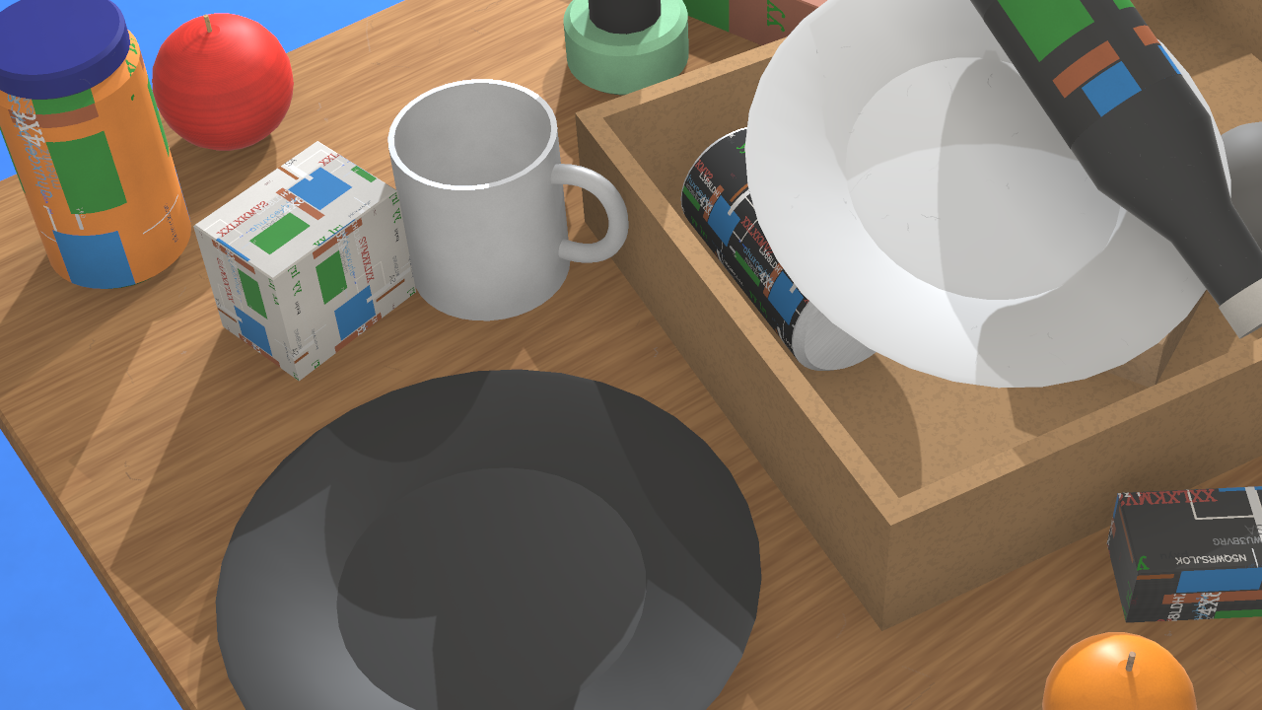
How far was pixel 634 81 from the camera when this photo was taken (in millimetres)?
1085

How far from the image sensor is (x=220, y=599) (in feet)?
2.78

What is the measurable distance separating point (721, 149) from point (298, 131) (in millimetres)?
268

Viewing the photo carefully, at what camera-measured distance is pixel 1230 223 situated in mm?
869

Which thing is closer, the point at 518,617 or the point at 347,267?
the point at 518,617

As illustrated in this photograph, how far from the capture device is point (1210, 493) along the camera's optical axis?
835 mm

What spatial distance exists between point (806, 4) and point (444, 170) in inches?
9.15

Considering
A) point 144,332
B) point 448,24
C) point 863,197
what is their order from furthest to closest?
point 448,24 → point 144,332 → point 863,197

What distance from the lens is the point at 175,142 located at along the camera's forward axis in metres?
1.09

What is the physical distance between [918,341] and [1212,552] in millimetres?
157

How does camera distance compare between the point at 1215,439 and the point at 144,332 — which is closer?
the point at 1215,439

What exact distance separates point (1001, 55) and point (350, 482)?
379 mm

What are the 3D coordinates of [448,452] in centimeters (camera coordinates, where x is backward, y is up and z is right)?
(-91.1, -4.6, -8.7)

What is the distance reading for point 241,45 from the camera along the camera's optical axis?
103.6 centimetres

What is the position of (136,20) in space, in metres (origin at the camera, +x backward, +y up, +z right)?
(-2.434, 0.424, -0.626)

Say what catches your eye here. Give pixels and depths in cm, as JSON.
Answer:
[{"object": "plate", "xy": [492, 556], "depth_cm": 87.3}, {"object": "jar", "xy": [89, 143], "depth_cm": 93.2}]

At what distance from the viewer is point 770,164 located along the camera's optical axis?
35.63 inches

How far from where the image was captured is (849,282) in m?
0.88
